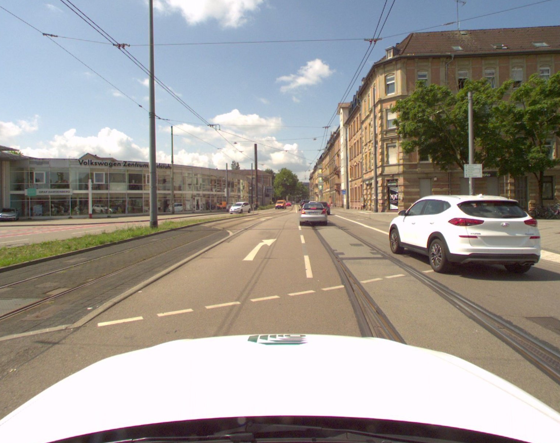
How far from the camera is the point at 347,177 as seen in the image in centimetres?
5720

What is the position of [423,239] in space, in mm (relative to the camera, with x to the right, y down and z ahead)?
(3356, 406, 8431)

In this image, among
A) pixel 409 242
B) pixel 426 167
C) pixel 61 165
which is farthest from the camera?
pixel 61 165

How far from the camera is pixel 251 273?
7829mm

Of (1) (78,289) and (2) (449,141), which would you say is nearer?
(1) (78,289)

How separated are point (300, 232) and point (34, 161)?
39285 millimetres

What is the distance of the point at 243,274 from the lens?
7.67 metres

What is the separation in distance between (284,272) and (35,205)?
4970 centimetres

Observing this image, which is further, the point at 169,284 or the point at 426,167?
the point at 426,167

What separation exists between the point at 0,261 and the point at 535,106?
1230 inches

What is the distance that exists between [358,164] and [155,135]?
37.5 meters

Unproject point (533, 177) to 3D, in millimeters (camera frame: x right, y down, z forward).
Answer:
(24527, -4239, 34873)

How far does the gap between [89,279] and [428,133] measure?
24859 millimetres

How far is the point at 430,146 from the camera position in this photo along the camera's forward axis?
2873cm

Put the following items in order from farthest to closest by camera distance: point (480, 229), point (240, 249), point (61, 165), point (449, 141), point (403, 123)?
point (61, 165) → point (403, 123) → point (449, 141) → point (240, 249) → point (480, 229)

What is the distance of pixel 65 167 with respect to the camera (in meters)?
42.5

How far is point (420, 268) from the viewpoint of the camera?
8213 mm

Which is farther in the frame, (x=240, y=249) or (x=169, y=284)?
(x=240, y=249)

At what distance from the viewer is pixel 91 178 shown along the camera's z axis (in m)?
47.7

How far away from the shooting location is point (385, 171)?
3674cm

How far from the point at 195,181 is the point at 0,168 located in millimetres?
24280

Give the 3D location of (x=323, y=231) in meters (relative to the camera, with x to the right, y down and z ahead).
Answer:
(2.24, 0.46, 18.60)

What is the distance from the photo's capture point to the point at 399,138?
35.5 metres
